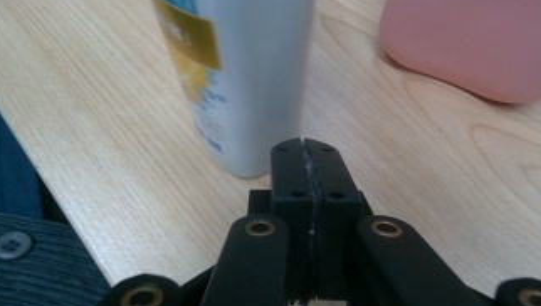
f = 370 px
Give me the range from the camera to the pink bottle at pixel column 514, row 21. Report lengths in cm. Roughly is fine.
11
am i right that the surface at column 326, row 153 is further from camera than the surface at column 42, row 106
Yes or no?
no
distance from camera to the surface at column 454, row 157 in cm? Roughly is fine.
13
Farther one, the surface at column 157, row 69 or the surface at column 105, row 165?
surface at column 157, row 69
